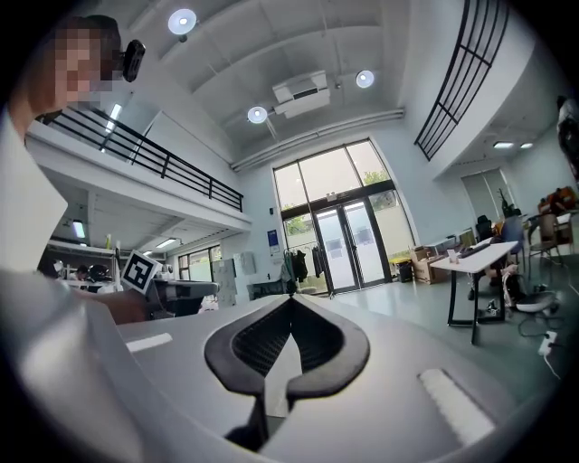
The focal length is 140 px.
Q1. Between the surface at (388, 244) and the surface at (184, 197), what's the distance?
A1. About 476.4 cm, straight-line.

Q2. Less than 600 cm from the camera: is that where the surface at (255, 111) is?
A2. Yes.

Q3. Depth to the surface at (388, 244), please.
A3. About 310.4 cm.

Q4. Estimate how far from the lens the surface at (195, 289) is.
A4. Depth: 20.4 cm.

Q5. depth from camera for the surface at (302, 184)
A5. Estimated at 413.5 cm.

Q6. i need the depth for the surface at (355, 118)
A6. Roughly 322.1 cm.

